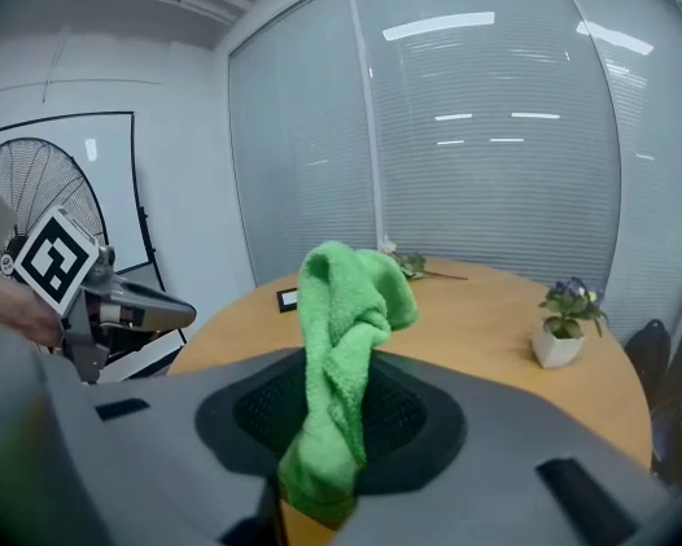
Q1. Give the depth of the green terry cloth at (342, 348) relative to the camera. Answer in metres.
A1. 0.091 m

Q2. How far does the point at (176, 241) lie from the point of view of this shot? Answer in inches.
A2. 46.8 in

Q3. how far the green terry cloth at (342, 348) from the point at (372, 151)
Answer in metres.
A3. 0.899 m

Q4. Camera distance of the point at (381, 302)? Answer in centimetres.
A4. 10.3 cm

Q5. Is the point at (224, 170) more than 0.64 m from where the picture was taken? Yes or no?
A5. yes

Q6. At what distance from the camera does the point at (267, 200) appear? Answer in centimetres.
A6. 117.6 cm

